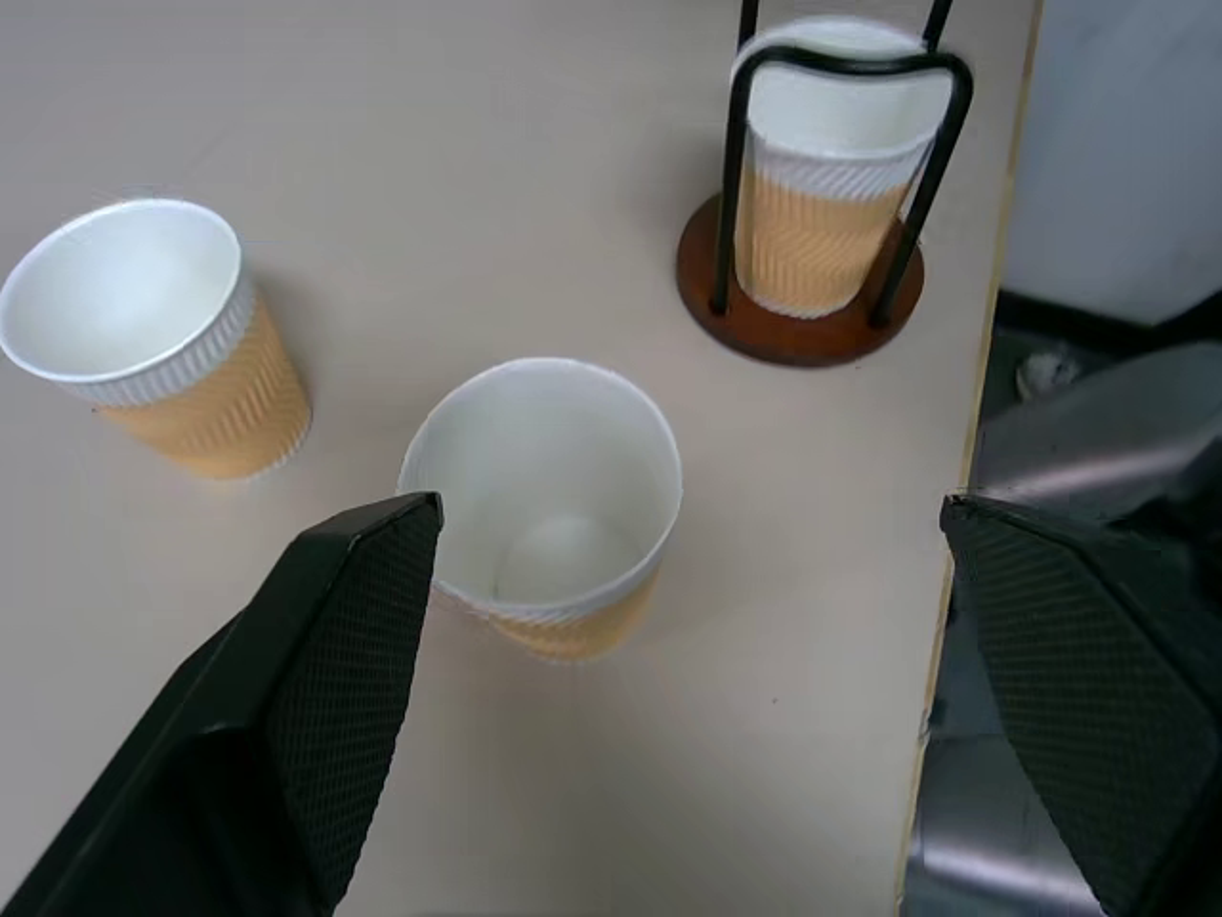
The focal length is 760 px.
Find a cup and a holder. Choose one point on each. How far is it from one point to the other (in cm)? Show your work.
Cup: pixel (548, 457), depth ≈ 24.1 cm
Holder: pixel (833, 339), depth ≈ 30.8 cm
Gap in the image plane ≈ 12.1 cm
Depth gap = 30.8 - 24.1 = 6.7 cm
Straight-line distance = sqrt(gap in the image plane^2 + depth gap^2) = sqrt(12.1^2 + 6.7^2) = 13.8 cm
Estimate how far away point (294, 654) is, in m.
0.06
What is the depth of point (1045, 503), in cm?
43.5
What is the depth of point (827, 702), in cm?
25.0
